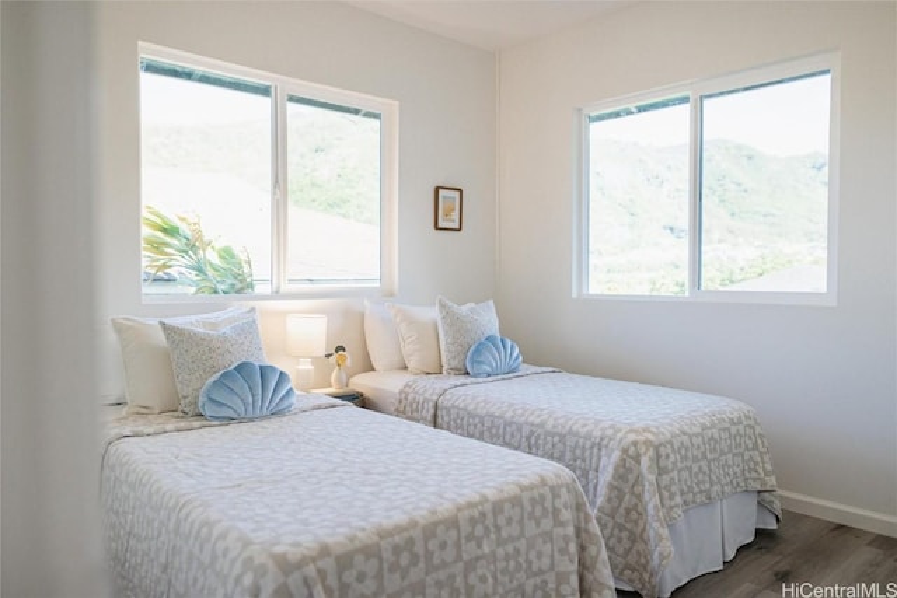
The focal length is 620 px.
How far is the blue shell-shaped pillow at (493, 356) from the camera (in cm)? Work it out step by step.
Edge pixels: (465, 359), (522, 359)
True size ≈ 31.7 cm
Size in the image = 522 − 465 = 57 px
Depth = focal length × true size / size in the image = 620 × 31.7 / 57 = 344.8 cm
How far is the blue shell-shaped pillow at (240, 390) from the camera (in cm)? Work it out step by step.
Edge pixels: (199, 393), (295, 392)
True size ≈ 38.4 cm
Size in the image = √((295 − 199)² + (393 − 392)²) = 96 px
Depth = focal length × true size / size in the image = 620 × 38.4 / 96 = 248.0 cm
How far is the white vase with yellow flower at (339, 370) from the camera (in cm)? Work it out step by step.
Edge pixels: (335, 346), (344, 390)
True size ≈ 25.2 cm
Size in the image = √((344 − 335)² + (390 − 346)²) = 45 px
Depth = focal length × true size / size in the image = 620 × 25.2 / 45 = 347.2 cm
